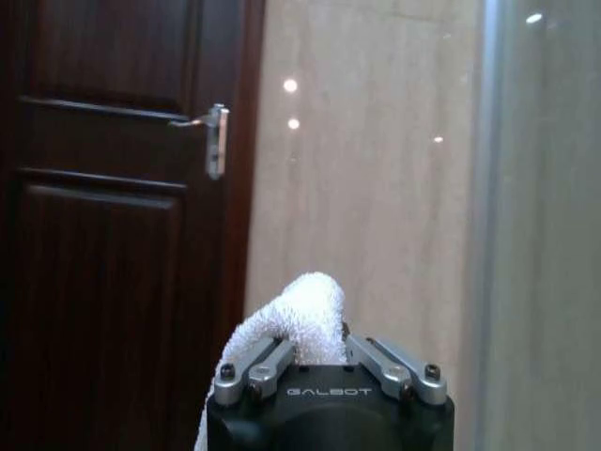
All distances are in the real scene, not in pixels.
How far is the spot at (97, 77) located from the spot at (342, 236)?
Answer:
Approx. 0.708 metres.
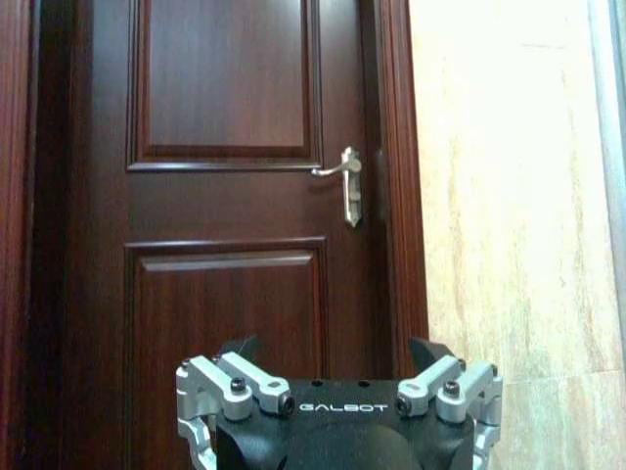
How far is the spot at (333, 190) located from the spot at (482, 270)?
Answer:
Approx. 0.374 metres.
